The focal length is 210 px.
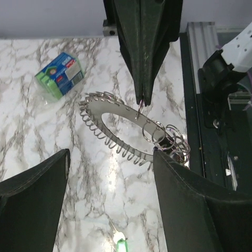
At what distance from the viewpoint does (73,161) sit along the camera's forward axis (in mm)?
534

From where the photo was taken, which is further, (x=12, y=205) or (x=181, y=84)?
(x=181, y=84)

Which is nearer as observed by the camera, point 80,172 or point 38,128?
point 80,172

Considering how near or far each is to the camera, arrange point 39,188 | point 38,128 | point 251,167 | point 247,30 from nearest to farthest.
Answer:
point 39,188 → point 247,30 → point 251,167 → point 38,128

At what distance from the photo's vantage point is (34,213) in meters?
0.09

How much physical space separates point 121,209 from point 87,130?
22.6 cm

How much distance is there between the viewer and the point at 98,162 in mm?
530

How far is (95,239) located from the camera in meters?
0.45

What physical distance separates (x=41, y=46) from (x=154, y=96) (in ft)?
1.47

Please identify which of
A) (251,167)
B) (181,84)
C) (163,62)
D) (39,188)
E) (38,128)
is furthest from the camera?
(163,62)

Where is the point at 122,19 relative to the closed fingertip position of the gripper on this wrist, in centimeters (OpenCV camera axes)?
(0.8, -10.3, 1.2)

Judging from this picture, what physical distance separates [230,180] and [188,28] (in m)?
0.53

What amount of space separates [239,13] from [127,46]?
70.3cm

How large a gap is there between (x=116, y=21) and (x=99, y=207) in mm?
415

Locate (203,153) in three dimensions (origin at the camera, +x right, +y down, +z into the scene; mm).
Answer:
(198, 69, 531)

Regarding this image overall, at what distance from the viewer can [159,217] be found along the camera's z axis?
0.47 m

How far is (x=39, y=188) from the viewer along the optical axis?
9.2cm

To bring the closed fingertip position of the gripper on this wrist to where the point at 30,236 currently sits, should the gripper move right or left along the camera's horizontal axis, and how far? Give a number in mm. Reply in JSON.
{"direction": "left", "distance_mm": 29}

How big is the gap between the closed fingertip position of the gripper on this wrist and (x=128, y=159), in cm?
38.1

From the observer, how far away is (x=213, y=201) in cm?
5.8

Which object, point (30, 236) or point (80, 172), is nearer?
point (30, 236)

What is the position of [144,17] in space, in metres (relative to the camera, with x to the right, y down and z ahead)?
(0.014, -0.082, 0.157)

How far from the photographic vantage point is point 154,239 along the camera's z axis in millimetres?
448

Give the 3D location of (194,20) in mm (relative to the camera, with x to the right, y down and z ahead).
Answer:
(234, -365, 715)

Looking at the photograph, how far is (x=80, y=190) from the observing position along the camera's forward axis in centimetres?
50.0

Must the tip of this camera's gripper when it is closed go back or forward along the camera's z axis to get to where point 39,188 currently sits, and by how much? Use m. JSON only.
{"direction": "back", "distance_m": 0.057}

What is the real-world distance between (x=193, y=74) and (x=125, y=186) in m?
0.40
